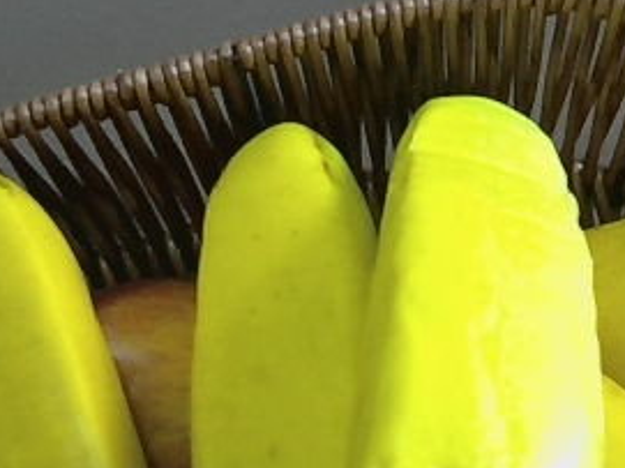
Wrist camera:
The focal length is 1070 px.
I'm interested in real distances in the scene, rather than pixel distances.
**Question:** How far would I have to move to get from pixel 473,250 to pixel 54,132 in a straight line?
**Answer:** The distance is about 11.5 centimeters.

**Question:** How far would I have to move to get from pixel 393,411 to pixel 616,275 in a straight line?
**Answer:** The distance is about 8.9 centimeters.

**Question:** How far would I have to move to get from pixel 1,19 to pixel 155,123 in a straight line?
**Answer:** The distance is about 7.4 centimeters.

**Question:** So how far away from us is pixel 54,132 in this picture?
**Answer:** 24.1 centimeters or so.

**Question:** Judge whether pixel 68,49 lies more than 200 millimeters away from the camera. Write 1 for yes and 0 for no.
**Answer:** 1

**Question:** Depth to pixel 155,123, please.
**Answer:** About 24.3 centimeters from the camera.

